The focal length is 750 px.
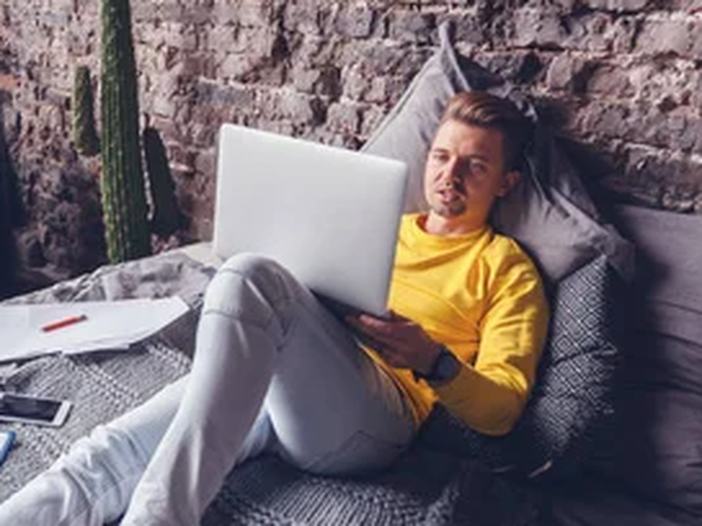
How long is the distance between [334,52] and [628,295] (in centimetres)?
95

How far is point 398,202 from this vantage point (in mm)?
1071

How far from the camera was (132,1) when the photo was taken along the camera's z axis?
2.34m

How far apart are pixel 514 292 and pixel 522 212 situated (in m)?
0.20

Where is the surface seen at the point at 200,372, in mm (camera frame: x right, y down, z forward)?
(-218, 157, 1060)

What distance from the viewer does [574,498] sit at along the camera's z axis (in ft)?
4.34

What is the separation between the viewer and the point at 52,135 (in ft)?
9.01

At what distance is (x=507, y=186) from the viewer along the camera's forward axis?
154 cm

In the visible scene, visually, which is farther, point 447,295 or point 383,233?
point 447,295

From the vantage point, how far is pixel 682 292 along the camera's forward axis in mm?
1419

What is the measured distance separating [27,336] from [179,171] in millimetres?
1019

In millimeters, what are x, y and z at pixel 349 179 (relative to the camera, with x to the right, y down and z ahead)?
(-7, -121, 1101)

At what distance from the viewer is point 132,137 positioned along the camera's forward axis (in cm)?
222

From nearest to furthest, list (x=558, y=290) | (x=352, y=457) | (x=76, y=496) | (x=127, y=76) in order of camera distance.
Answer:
(x=76, y=496)
(x=352, y=457)
(x=558, y=290)
(x=127, y=76)

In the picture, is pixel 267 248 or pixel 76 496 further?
pixel 267 248

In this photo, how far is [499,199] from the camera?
5.13ft

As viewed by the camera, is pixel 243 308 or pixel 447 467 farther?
pixel 447 467

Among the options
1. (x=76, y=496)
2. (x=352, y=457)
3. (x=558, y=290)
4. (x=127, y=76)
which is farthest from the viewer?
(x=127, y=76)

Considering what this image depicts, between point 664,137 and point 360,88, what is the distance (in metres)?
0.71

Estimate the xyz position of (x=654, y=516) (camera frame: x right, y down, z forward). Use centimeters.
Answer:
(46, 40, 130)

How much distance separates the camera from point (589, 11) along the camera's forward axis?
1.58 metres

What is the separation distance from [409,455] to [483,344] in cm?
23

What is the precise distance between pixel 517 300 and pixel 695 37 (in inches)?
22.6
